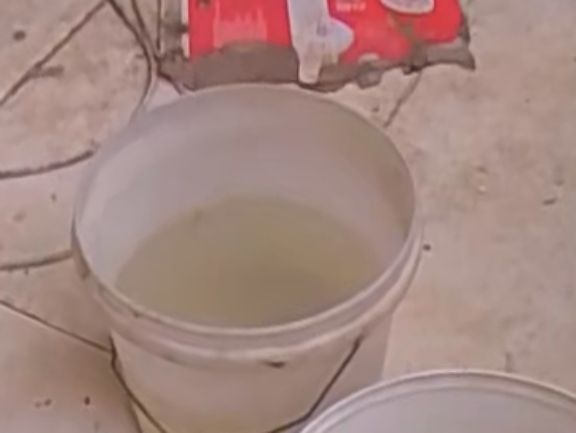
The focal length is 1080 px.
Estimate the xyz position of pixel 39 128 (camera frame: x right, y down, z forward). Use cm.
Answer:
(-25.9, -9.1, 112.0)

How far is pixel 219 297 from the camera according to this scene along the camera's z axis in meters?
0.850

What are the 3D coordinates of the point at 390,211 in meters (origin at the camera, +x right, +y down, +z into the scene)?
(0.074, -0.003, 0.792)

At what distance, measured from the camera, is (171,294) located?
2.757 feet

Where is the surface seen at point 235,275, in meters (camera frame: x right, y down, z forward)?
(-0.042, 0.047, 0.854)

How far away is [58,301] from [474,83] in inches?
19.75

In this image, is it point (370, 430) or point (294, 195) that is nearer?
point (370, 430)

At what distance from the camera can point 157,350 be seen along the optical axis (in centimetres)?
69.5

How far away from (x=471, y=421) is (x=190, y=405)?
0.203 m

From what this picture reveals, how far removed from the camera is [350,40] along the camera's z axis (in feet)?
3.786

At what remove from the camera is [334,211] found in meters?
0.853

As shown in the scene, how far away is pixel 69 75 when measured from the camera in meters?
1.158

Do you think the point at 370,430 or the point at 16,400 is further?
the point at 16,400

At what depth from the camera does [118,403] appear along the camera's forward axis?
895 millimetres

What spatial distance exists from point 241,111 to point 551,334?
1.150 ft

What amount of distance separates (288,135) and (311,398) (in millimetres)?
209

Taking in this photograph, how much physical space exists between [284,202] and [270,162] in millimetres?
36

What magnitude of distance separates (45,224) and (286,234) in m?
0.291

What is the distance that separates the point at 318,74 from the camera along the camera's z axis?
3.763 feet

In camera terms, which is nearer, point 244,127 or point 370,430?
point 370,430

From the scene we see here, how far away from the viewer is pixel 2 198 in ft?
3.444
